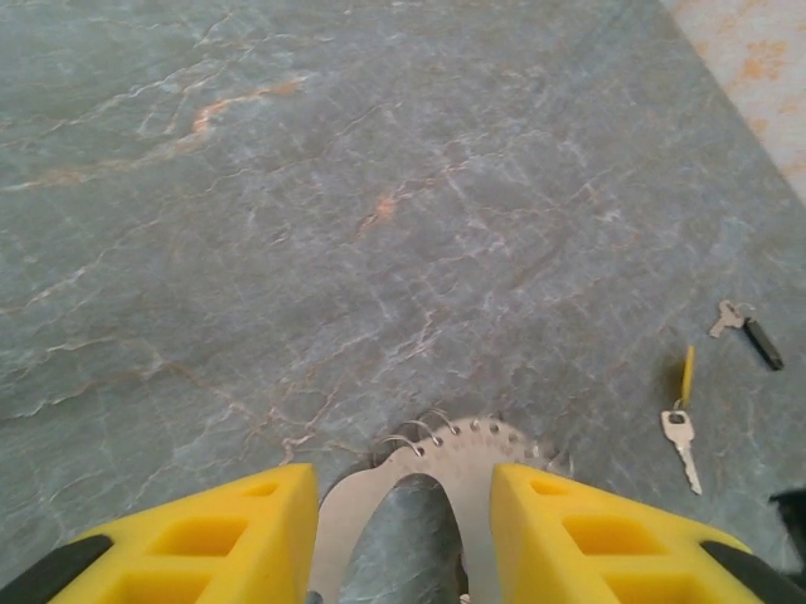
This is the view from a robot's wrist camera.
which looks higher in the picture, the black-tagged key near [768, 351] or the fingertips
the black-tagged key near [768, 351]
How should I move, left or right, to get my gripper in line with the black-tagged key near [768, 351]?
right
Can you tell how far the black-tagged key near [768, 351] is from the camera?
0.405 m
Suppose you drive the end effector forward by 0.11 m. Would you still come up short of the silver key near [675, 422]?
yes
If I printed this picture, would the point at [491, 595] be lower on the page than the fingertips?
yes
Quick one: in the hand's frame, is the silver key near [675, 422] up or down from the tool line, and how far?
down: 0.143 m
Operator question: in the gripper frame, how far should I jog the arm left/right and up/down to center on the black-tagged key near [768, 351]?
right: 0.302 m and down: 0.141 m
